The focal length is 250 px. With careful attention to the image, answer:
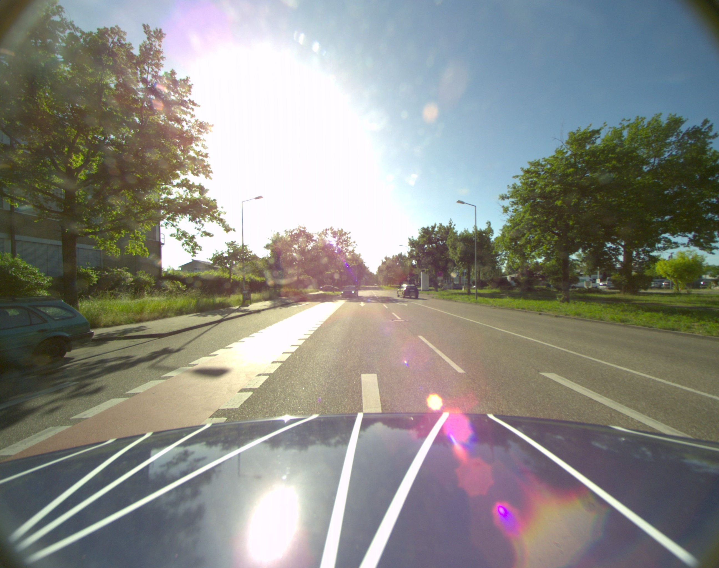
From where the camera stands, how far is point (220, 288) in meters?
25.2

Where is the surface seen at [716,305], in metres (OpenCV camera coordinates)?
(19.29, 1.03, 13.72)

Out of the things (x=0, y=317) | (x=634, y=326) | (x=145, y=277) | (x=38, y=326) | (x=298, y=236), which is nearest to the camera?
(x=0, y=317)

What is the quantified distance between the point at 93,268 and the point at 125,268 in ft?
9.30

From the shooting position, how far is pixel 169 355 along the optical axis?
6614 millimetres

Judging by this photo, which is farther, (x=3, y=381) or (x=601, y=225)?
(x=601, y=225)

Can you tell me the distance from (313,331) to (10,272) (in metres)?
12.7

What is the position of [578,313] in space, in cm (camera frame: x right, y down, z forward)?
(1011, 123, 1173)

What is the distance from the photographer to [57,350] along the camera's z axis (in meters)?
5.58

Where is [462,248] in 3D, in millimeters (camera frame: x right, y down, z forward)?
(11313, -4278, 28212)

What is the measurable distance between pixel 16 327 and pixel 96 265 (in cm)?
1900

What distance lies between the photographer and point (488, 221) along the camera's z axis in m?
26.2

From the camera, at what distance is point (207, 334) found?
9316 millimetres

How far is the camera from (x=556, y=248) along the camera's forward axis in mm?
13638

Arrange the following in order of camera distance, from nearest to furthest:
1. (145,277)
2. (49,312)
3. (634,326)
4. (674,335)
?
(49,312) → (674,335) → (634,326) → (145,277)

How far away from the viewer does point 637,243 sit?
454 inches

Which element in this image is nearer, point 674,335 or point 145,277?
point 674,335

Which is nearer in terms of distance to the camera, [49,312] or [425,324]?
[49,312]

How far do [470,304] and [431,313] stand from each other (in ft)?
26.2

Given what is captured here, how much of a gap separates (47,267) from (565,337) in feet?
92.0

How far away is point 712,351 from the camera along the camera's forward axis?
21.2 ft

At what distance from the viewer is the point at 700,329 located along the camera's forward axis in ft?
26.9

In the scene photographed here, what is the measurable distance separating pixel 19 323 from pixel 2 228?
16110mm
